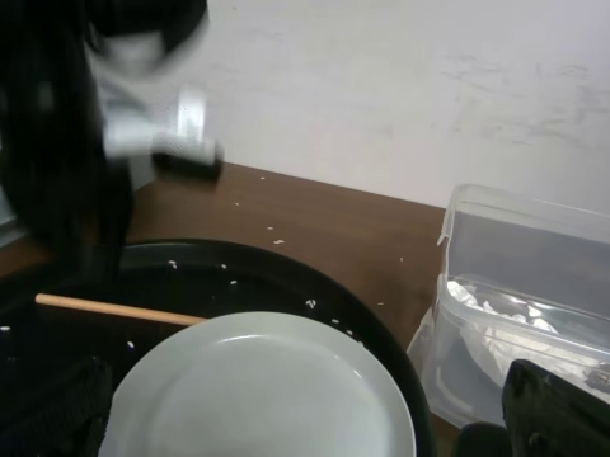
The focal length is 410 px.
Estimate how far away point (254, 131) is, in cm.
64.5
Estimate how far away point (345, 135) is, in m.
0.61
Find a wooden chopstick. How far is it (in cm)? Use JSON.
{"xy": [64, 302], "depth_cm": 34.6}
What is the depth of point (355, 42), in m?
0.55
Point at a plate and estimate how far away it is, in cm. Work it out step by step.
Location: (259, 386)
Opposite edges: (121, 384), (395, 384)
Span in pixels = 395 − 121 = 274 px
True span ≈ 18.0 cm
Depth = focal length × true span ÷ span in pixels = 410 × 18.0 ÷ 274 = 26.9 cm
